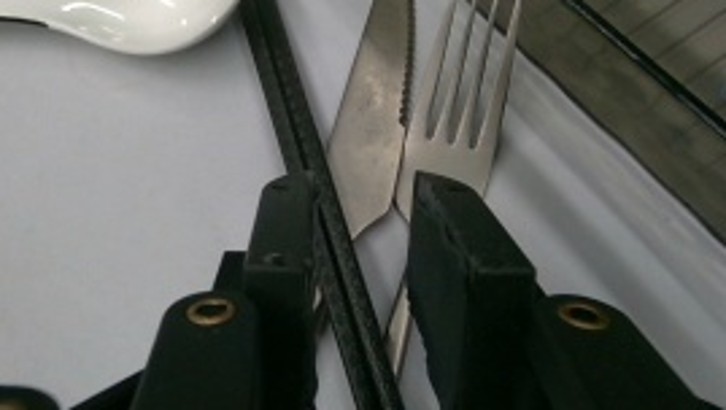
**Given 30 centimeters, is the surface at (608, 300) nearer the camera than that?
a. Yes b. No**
a. Yes

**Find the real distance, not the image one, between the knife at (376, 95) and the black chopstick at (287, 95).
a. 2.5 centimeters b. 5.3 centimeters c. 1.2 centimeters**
a. 2.5 centimeters

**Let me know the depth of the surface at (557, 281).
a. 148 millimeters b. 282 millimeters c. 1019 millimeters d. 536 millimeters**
a. 148 millimeters

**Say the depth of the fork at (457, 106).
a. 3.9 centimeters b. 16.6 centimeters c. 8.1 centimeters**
b. 16.6 centimeters

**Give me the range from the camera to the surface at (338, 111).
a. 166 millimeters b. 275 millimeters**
a. 166 millimeters

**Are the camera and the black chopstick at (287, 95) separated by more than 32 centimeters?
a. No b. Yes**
a. No

